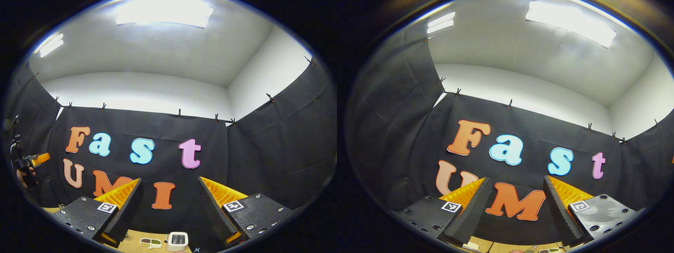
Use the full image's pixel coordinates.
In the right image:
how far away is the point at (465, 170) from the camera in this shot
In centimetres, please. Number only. 52.7
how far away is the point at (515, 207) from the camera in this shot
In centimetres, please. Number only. 40.0
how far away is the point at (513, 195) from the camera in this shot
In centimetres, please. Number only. 43.2
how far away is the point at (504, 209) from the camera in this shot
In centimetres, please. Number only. 40.2
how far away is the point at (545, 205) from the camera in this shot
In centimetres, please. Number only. 37.9
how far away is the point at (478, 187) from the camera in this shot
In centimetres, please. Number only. 10.5
